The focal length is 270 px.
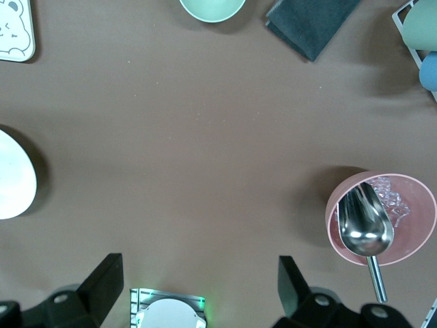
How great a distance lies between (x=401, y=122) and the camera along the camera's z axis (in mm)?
523

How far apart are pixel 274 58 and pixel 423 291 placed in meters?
0.67

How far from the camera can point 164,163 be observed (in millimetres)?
574

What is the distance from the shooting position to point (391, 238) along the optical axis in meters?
0.50

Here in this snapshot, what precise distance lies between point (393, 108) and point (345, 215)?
0.23 meters

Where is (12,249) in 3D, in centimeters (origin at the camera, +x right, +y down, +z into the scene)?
(-52.8, 21.3, 66.5)

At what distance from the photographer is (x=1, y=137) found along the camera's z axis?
1.791ft

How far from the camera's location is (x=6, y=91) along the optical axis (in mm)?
537

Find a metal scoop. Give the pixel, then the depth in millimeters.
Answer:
[366,230], 514 millimeters

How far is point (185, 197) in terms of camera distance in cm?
59.8

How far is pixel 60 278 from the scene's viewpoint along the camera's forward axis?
2.263 ft

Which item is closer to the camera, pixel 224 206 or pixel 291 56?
pixel 291 56

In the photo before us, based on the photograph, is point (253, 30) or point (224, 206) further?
point (224, 206)

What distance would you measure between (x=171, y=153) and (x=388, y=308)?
50.4 centimetres

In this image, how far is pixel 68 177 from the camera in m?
0.59

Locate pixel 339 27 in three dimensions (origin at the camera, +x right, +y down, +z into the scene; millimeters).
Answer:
(212, -245, 464)

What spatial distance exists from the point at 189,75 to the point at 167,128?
0.381 feet
